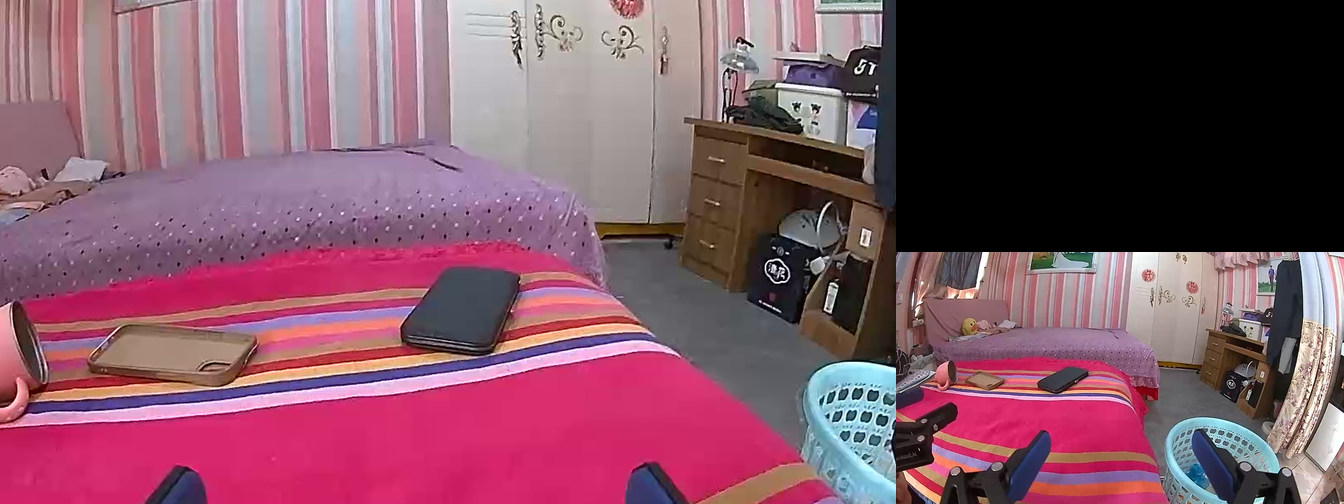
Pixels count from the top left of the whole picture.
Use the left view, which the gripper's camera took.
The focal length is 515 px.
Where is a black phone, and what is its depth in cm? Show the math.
Location: (462, 308)
Endpoints: (416, 305), (511, 314)
Size in pixels = sqrt((511 - 416)**2 + (314 - 305)**2) = 95 px
Actual size ~ 8.4 cm
Depth = focal length * actual size / size in pixels = 515 * 8.4 / 95 = 45.5 cm
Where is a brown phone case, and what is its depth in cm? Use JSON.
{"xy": [172, 354], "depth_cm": 40.8}
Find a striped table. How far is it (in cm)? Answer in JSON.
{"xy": [372, 464], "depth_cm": 28.4}
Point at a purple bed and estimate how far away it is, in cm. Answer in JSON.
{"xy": [247, 214], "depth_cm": 111.8}
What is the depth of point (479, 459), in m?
0.285
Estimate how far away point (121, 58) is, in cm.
241.3
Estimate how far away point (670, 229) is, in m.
2.786
